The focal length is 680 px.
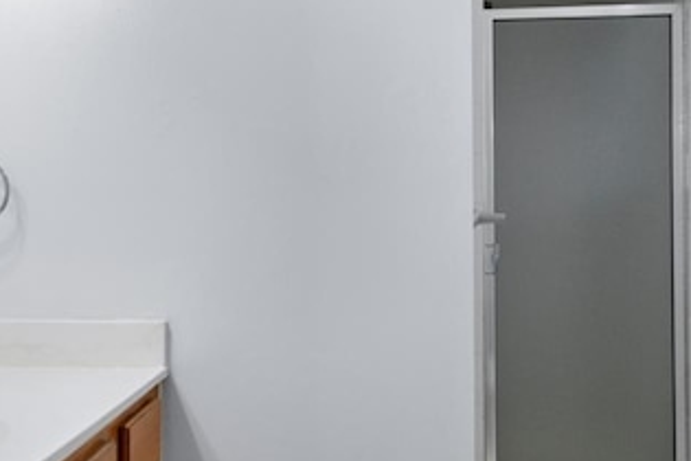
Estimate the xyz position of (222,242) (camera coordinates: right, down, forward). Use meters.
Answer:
(-0.28, 0.03, 1.51)

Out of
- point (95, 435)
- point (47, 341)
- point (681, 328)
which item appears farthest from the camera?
point (681, 328)

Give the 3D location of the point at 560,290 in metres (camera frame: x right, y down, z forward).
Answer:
(0.74, 0.22, 2.47)

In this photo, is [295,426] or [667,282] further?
[667,282]

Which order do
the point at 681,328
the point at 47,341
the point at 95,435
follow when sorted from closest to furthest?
1. the point at 95,435
2. the point at 47,341
3. the point at 681,328

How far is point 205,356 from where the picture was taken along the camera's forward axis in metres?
1.49

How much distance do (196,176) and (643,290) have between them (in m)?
1.68

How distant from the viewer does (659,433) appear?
2409 mm

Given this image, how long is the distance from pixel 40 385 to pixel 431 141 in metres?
0.97

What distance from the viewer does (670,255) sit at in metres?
2.43

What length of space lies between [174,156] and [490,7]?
1871 millimetres

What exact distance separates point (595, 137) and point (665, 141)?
0.72 ft

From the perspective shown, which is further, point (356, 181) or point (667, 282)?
point (667, 282)

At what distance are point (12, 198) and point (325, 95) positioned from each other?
2.49 feet

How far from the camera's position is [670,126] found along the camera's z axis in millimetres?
2444

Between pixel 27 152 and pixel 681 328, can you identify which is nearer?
pixel 27 152

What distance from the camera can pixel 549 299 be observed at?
2462 mm

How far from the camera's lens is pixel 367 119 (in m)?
1.54

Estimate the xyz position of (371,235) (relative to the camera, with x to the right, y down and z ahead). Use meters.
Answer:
(0.05, 0.01, 1.53)

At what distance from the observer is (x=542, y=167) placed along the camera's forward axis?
8.13ft

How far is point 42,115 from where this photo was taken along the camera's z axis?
1.50 meters

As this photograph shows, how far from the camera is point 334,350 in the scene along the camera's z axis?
1509 mm

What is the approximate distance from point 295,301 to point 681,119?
162 centimetres
